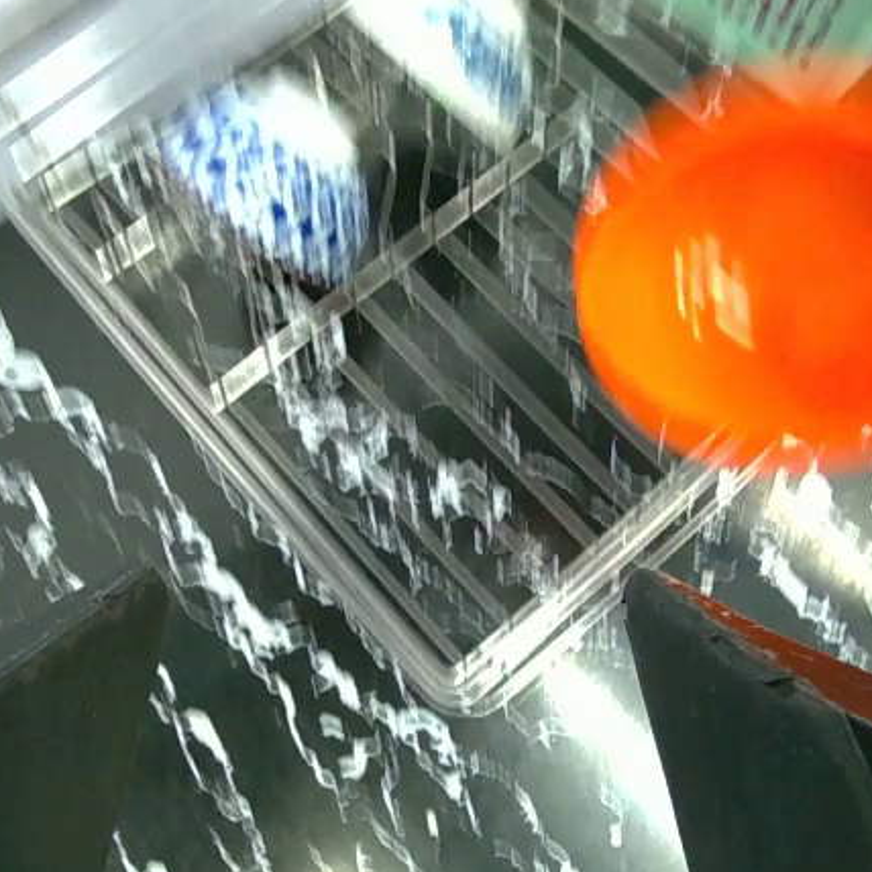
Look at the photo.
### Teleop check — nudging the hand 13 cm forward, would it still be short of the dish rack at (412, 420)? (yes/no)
Yes

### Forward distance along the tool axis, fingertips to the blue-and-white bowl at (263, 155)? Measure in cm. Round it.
27 cm

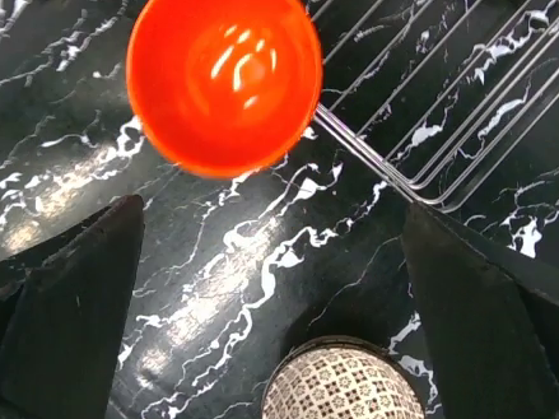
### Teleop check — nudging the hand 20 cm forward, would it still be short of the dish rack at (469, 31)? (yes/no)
Yes

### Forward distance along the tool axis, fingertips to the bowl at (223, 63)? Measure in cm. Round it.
14 cm

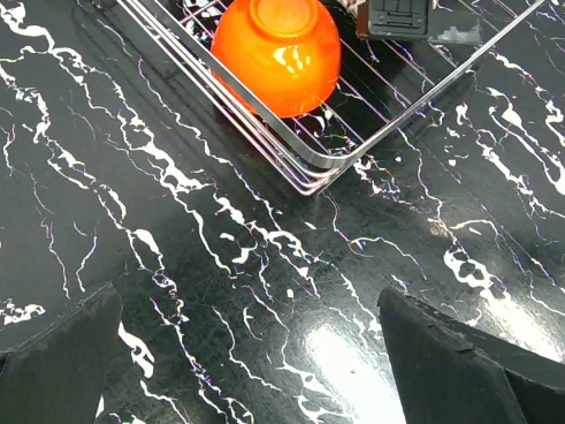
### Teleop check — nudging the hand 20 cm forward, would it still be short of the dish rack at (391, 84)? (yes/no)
Yes

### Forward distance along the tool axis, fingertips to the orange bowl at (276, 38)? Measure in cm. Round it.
24 cm

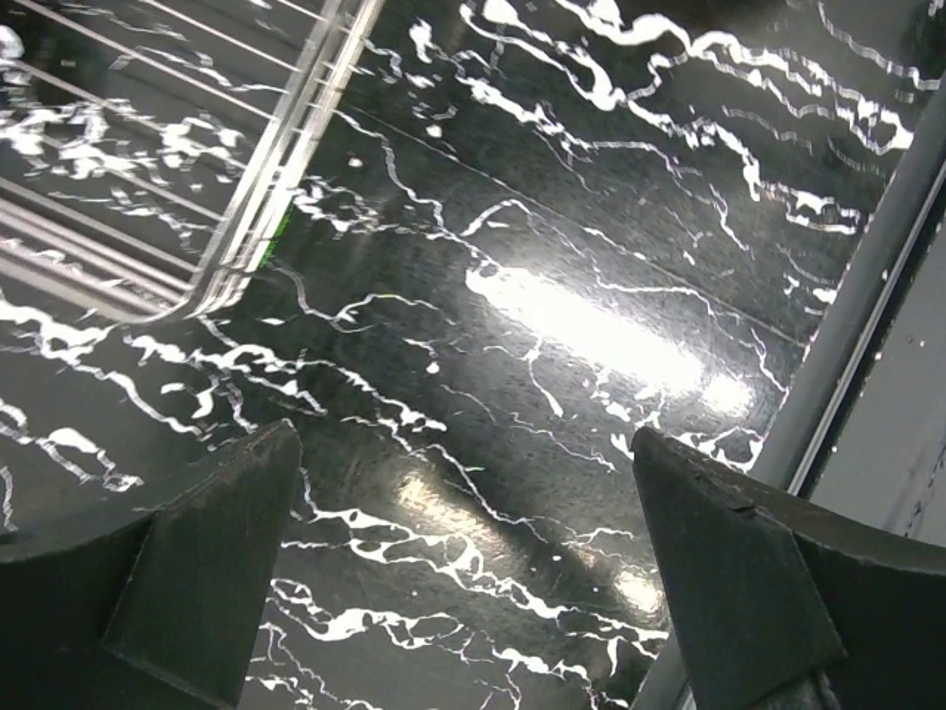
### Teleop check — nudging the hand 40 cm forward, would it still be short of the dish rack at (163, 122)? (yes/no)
No

